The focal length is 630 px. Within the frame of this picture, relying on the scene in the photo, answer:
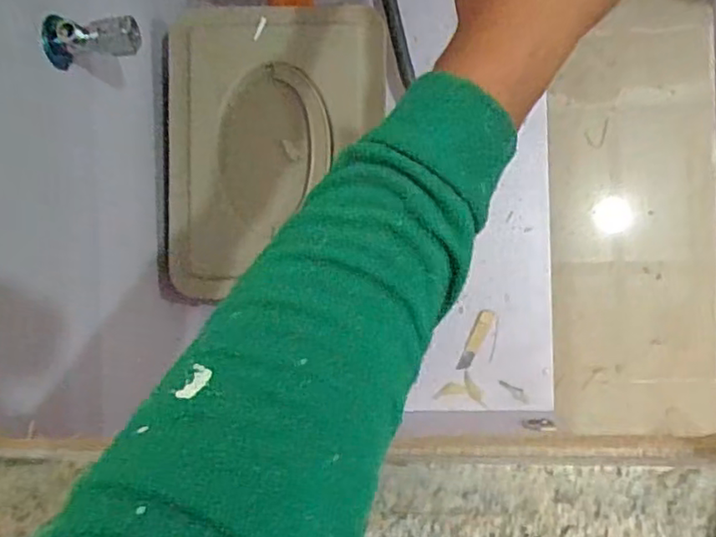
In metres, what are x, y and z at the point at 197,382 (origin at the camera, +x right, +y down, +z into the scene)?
(-0.053, 0.038, 0.212)

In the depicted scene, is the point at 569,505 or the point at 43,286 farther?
the point at 43,286

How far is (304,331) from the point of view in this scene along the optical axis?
21.9 cm

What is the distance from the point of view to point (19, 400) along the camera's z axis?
50.5 centimetres

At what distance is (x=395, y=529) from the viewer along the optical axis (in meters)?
0.29

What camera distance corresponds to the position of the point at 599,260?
1.10 meters

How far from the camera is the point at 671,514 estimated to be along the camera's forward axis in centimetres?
27.6

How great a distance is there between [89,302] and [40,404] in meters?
0.12

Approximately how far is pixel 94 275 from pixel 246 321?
0.47 metres

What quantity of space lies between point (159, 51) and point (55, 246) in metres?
0.32

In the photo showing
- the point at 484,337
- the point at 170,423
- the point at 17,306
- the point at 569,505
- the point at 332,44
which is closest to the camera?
the point at 170,423

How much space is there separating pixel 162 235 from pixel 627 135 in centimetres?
77.2

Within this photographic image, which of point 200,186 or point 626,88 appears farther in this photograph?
point 626,88

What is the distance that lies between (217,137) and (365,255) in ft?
1.93

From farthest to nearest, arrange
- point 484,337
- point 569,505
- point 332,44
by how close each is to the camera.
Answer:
point 484,337 > point 332,44 > point 569,505

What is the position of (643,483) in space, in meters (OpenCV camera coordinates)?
(0.124, 0.094, 0.276)

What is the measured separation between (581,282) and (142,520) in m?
1.03

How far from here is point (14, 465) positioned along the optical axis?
308 mm

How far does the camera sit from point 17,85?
0.51 meters

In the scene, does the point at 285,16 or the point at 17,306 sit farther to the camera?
the point at 285,16

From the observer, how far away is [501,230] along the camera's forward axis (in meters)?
1.00

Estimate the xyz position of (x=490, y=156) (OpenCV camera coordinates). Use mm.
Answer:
(52, -44, 247)

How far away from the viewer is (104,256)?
0.65 metres
